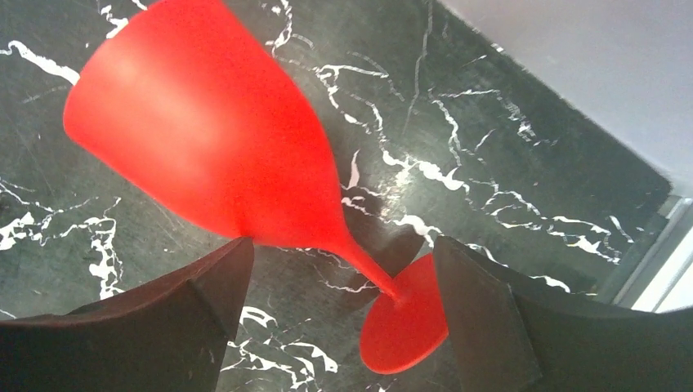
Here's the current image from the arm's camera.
I'd like the distance from the camera to the point at (478, 50).
(A) 21 cm
(B) 40 cm
A

Compute the depth of the point at (236, 132) in camera coordinates.
(A) 7 cm
(B) 13 cm
B

How far off is the point at (628, 158) from the point at (478, 50)?
(A) 12 cm
(B) 32 cm
(C) 20 cm
A

Let me check the distance from the point at (236, 132) to the point at (97, 86).
(A) 9 cm
(B) 5 cm
B

